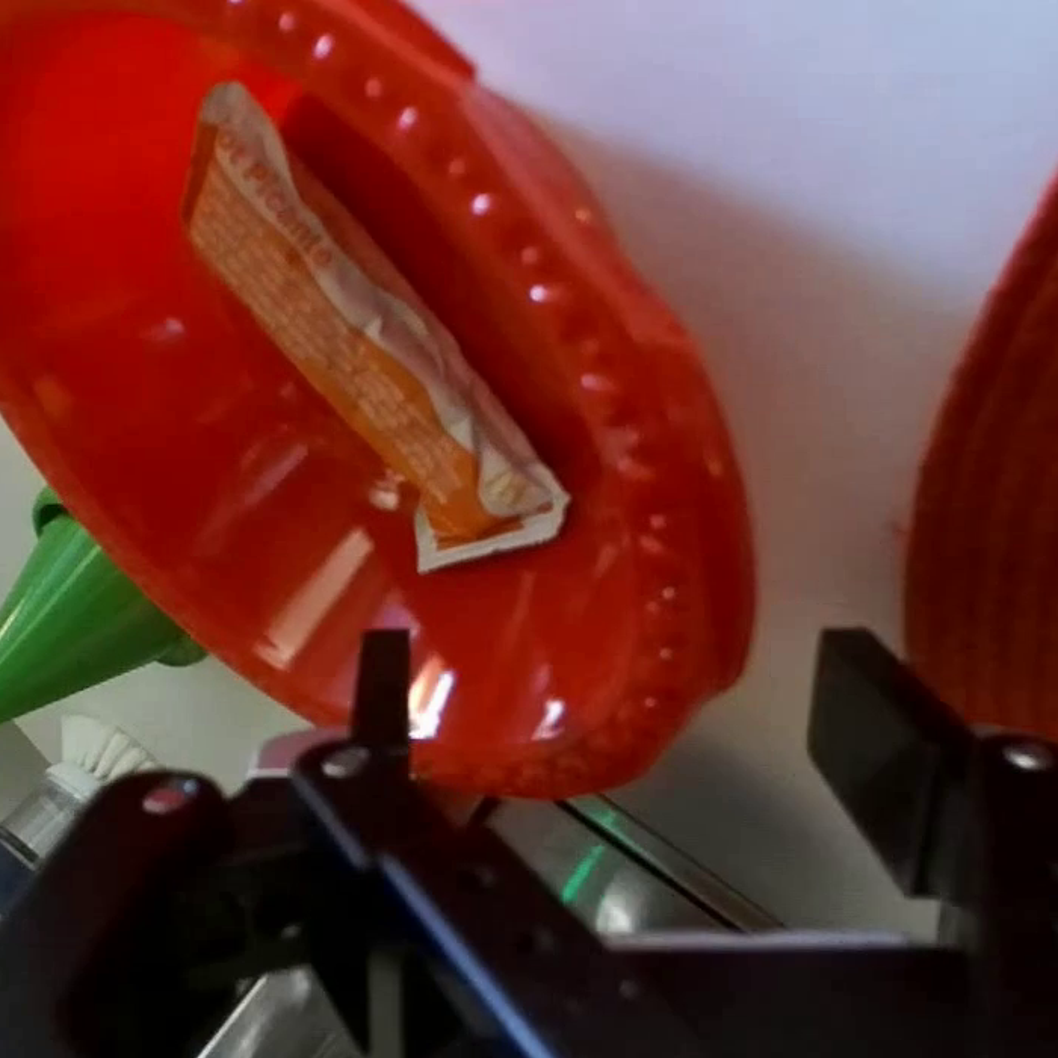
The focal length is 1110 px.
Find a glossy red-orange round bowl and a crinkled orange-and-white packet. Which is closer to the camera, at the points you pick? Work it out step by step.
Glossy red-orange round bowl: at (236, 501), depth ≈ 22.3 cm
Crinkled orange-and-white packet: at (283, 244), depth ≈ 18.2 cm
Comparison: 18.2 < 22.3
Closer to the camera: crinkled orange-and-white packet
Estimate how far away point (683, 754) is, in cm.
23.2
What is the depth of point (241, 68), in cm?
17.6
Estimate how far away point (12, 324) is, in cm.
19.7
